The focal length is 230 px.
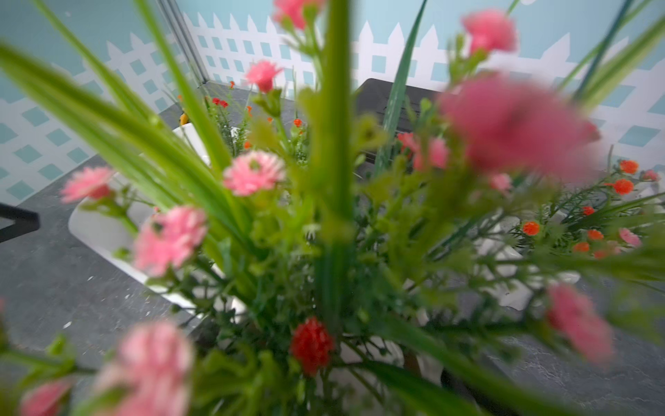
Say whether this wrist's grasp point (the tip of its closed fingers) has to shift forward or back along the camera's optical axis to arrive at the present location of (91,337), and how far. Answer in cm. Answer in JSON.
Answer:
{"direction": "forward", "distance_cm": 19.7}

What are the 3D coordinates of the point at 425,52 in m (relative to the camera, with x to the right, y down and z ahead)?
(0.181, -0.256, 0.427)

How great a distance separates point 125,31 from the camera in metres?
0.589

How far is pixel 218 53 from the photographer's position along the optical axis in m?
0.696

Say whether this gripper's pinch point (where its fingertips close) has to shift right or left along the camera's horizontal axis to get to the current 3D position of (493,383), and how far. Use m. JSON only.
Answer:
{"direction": "right", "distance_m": 0.043}

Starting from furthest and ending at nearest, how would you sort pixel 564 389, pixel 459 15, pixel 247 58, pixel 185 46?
pixel 185 46, pixel 247 58, pixel 459 15, pixel 564 389

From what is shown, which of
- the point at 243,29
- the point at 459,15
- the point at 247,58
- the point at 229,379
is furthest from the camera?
the point at 247,58

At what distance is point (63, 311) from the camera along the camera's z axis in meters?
0.317

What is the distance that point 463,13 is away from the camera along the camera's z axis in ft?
1.200

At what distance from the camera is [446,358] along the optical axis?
69 mm

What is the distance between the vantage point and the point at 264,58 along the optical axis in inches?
24.44

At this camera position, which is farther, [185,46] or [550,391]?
[185,46]

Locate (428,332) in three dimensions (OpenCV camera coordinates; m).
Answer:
(0.038, 0.046, 0.088)

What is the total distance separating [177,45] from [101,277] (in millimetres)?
660

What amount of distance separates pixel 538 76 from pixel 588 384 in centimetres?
38.6

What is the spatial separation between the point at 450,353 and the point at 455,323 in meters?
0.018

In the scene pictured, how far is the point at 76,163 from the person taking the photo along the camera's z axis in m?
0.576

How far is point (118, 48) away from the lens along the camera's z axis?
23.08 inches

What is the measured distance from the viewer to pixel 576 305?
0.203 ft

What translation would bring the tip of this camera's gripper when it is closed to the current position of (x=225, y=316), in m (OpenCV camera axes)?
(-0.039, -0.010, -0.007)

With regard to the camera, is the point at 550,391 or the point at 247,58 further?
the point at 247,58

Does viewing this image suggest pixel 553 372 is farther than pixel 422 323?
Yes

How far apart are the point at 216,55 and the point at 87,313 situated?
0.681 metres

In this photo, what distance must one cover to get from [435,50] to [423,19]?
0.174 ft

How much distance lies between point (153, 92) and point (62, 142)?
0.244 m

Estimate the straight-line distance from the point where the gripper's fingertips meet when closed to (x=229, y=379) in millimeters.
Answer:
39

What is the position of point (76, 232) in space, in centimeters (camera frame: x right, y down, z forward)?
(-32.0, 3.5, 29.6)
